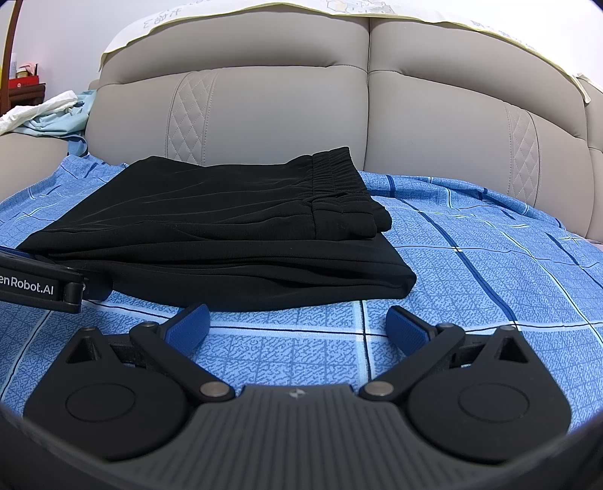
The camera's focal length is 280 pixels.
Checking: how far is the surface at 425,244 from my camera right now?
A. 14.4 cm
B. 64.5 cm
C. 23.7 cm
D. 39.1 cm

C

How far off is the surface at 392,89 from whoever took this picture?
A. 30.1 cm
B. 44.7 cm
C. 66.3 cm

B

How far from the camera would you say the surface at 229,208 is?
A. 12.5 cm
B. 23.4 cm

B

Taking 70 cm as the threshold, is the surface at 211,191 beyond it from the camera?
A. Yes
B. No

B

